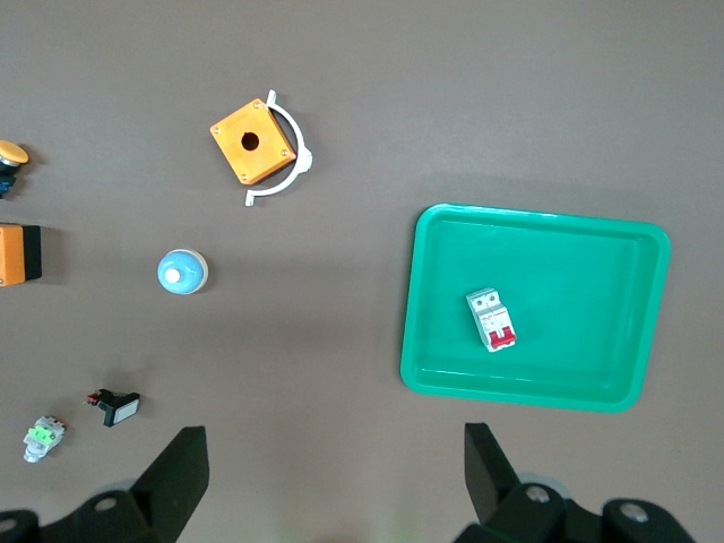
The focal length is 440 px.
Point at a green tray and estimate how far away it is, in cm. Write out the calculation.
Position in the image: (577, 279)
Edge pixels: (408, 296), (655, 320)
Size in pixels = sqrt((655 - 408)^2 + (320 - 296)^2) = 248 px
Actual size ≈ 32.6 cm
Distance from the camera = focal length * actual size / size in pixels = 440 * 32.6 / 248 = 57.8 cm
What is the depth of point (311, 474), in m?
0.661
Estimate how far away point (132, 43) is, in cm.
57.0
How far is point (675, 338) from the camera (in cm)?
60.3
